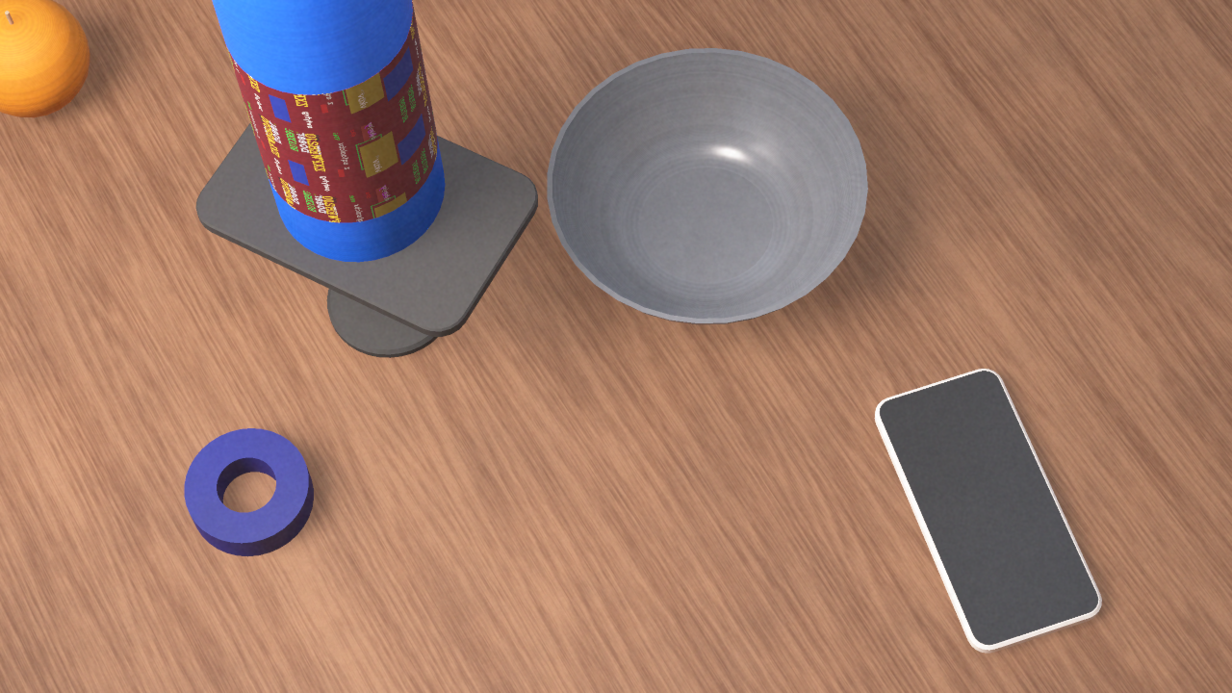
Input: Estimate the physical length of the phone from the picture.
A: 0.09 m
B: 0.05 m
C: 0.15 m
D: 0.03 m
Output: C
Input: How wide must the gripper open to fit around the roll of tape?
A: 0.07 m
B: 0.04 m
C: 0.02 m
D: 0.01 m
Output: A
Input: Not the length, the width: how wide is the phone?
A: 0.15 m
B: 0.60 m
C: 0.30 m
D: 0.07 m
Output: D
